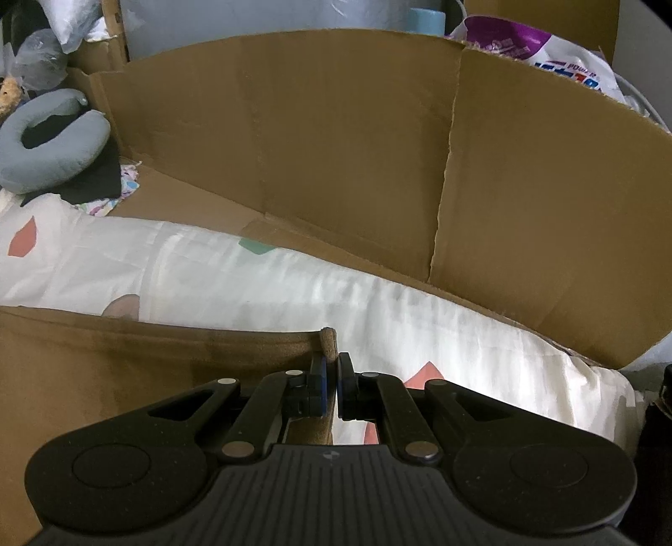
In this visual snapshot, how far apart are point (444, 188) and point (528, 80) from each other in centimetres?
10.2

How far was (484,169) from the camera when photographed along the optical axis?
0.172 metres

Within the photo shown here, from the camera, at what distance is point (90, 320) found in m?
0.171

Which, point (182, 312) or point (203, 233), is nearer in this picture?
point (182, 312)

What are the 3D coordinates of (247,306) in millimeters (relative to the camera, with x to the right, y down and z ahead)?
(-72, 18, 254)

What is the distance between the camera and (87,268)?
285mm

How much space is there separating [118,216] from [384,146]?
0.405m

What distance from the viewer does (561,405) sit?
0.562 ft

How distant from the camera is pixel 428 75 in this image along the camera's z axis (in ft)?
0.515

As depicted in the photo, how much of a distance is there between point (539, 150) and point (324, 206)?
204 mm

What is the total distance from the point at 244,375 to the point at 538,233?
0.204 metres

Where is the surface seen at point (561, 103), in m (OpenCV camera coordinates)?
(0.117, -0.094, 0.108)

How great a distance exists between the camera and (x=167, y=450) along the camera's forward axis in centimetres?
5.0

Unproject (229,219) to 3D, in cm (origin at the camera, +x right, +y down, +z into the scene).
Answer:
(-12.8, -8.1, 36.2)

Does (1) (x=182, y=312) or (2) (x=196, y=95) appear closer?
(1) (x=182, y=312)

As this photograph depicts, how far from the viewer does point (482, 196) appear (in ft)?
0.615

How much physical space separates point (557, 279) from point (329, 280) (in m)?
0.189

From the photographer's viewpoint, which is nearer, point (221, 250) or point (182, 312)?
point (182, 312)

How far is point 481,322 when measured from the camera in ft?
0.771

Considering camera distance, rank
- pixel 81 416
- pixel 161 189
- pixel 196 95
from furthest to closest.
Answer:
pixel 161 189
pixel 196 95
pixel 81 416

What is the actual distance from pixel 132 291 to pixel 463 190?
0.997ft

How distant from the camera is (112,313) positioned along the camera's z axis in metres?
0.247

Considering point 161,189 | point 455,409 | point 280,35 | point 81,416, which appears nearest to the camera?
point 455,409
